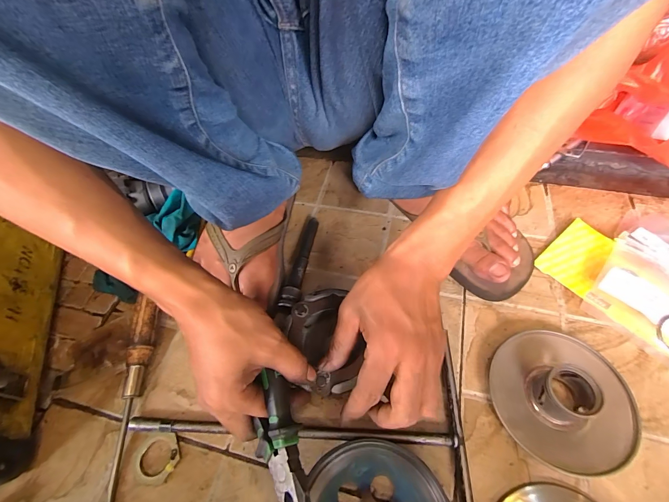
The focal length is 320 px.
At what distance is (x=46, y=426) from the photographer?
0.316 metres

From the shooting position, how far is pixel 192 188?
215 mm

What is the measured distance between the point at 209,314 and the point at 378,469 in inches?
7.53

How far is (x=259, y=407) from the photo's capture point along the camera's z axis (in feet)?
0.819

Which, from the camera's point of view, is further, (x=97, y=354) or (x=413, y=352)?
(x=97, y=354)

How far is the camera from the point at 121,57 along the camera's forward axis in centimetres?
15.3

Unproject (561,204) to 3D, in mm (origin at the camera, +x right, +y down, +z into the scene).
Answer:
(295, -60, 418)

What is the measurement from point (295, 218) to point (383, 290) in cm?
21.7

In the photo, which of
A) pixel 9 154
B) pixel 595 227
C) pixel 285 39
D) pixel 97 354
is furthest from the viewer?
pixel 595 227

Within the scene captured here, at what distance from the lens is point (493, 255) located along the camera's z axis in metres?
0.347

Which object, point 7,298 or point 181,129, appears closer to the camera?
point 181,129

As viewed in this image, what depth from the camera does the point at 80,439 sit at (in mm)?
308

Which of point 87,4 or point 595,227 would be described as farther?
point 595,227

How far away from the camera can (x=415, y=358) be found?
24.7 centimetres

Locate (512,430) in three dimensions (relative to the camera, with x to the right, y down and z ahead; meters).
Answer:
(0.152, 0.153, 0.274)

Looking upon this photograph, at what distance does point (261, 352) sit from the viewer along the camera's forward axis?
0.244 metres

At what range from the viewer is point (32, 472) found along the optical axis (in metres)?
0.293

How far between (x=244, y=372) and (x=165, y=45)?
0.687 ft

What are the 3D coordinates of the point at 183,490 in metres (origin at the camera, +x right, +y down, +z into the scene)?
(-0.131, 0.207, 0.278)

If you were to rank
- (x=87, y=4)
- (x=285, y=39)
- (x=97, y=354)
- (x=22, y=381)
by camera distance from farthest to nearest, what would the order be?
1. (x=97, y=354)
2. (x=22, y=381)
3. (x=285, y=39)
4. (x=87, y=4)

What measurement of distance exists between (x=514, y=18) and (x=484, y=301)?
0.292 m

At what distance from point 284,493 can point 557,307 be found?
31.9 centimetres

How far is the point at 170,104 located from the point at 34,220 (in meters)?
0.122
